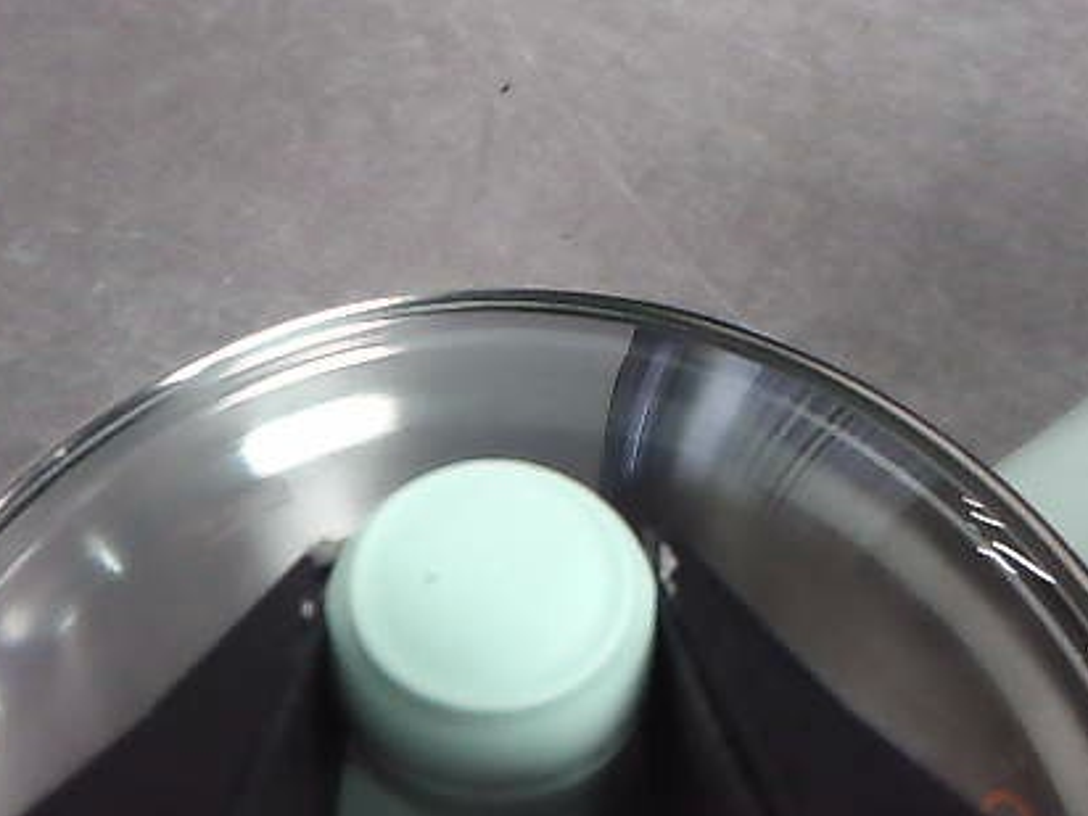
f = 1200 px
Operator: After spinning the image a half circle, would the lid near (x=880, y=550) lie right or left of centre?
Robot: Left
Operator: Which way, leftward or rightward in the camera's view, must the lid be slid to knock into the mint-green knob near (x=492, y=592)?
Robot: Leftward
